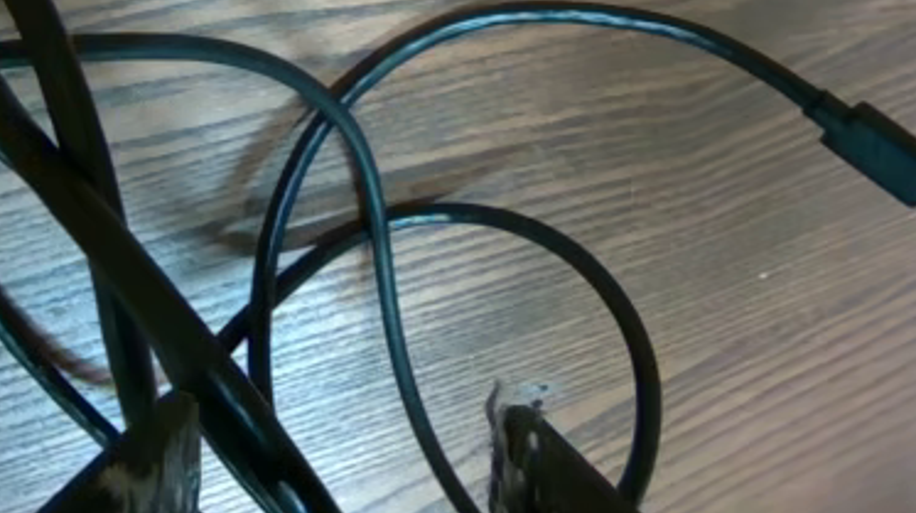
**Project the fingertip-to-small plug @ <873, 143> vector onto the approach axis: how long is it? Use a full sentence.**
Depth-wise, along the approach, the small plug @ <873, 143> lies in front of the fingers by 73 millimetres.

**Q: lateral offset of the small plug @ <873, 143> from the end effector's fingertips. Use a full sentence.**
To line the gripper up with the small plug @ <873, 143>, it needs to move 104 millimetres to the right.

